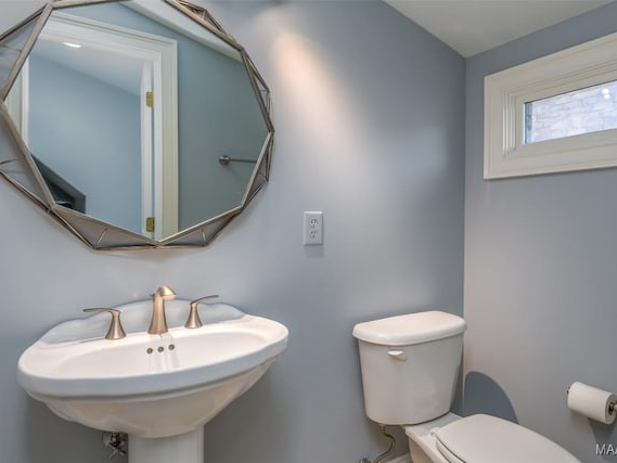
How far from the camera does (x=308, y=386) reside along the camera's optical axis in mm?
1432

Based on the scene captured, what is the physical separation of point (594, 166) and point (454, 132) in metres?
0.61

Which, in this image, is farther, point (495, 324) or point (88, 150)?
point (495, 324)

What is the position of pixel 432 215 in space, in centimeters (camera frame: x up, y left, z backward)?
(8, -58, -177)

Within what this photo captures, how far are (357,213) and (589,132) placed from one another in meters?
0.95

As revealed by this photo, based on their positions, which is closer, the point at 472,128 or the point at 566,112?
the point at 566,112

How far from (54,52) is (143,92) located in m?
0.22

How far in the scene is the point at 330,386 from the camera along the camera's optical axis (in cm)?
148

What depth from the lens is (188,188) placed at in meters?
1.21

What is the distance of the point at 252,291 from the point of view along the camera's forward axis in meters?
1.31

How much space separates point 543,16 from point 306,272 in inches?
54.8

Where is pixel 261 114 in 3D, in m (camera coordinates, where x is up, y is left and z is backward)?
(0.40, 0.16, -1.31)

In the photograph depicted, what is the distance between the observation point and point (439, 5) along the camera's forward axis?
156cm

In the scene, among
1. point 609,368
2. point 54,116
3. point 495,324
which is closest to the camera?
point 54,116

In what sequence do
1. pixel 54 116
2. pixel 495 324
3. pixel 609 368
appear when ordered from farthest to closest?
1. pixel 495 324
2. pixel 609 368
3. pixel 54 116

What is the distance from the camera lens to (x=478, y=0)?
1495 mm

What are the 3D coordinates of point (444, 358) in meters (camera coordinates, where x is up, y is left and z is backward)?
(-0.50, -0.53, -1.49)

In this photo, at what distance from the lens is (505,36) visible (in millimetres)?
1666

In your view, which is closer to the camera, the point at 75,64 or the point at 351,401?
the point at 75,64

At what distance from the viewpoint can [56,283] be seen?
104cm

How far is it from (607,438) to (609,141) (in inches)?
42.8

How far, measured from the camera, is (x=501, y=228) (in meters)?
1.73

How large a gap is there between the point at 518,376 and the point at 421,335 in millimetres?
618
